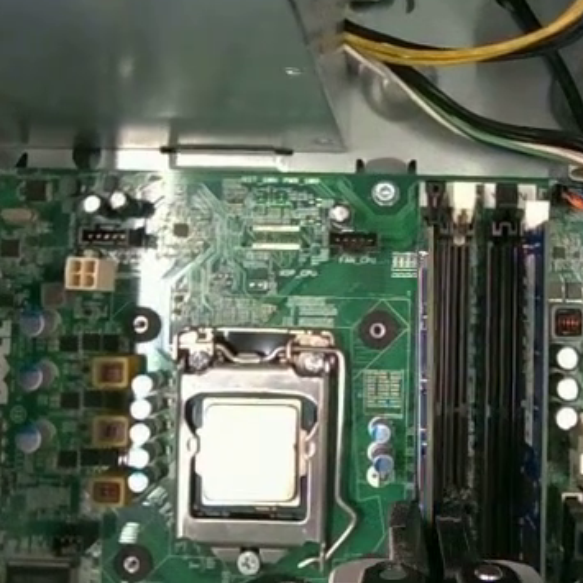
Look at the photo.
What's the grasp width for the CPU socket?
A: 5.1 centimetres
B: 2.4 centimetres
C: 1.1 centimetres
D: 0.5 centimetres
A
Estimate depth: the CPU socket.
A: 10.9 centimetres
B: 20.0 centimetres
B
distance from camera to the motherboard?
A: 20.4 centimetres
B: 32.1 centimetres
A
